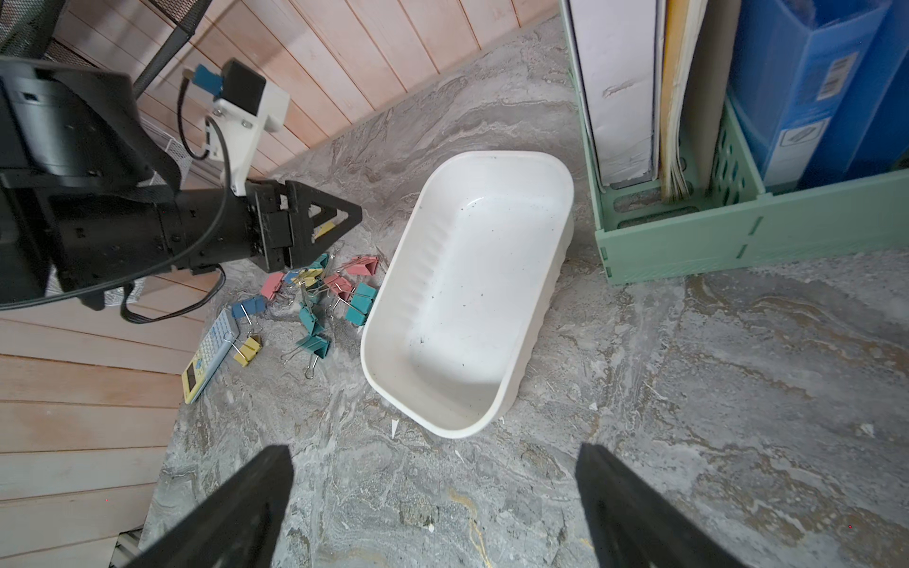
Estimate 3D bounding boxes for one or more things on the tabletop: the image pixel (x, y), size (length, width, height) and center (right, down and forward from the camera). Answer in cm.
white plastic bin: [454, 322], [26.2, 17.4, 5.4], [1.8, 0.2, 33.3] cm

